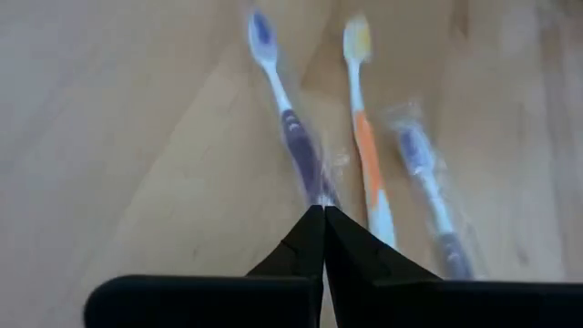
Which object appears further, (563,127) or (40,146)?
(563,127)

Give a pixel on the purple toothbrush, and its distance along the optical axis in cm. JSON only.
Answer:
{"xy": [296, 147], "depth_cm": 15.9}

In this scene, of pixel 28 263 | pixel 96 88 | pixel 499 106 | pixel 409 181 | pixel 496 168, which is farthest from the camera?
pixel 499 106

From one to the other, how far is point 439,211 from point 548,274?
0.08 meters

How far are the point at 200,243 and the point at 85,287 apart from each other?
1.72 inches

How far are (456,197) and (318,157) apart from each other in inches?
3.50

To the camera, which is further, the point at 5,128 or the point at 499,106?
the point at 499,106

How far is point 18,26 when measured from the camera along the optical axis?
0.14m

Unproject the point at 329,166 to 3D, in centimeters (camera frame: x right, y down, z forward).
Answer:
(1.9, 0.0, 15.9)

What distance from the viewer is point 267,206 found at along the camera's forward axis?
141mm

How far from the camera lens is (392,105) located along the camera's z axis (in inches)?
7.50

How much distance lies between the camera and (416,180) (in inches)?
6.77

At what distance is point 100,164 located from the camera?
0.13 metres

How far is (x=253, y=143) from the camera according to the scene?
0.15 m

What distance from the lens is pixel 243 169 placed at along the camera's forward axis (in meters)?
0.15

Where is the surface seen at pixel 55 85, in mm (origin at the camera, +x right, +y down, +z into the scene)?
(-112, -38, 136)

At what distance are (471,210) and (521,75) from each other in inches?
6.02

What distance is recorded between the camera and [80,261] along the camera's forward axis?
112 millimetres
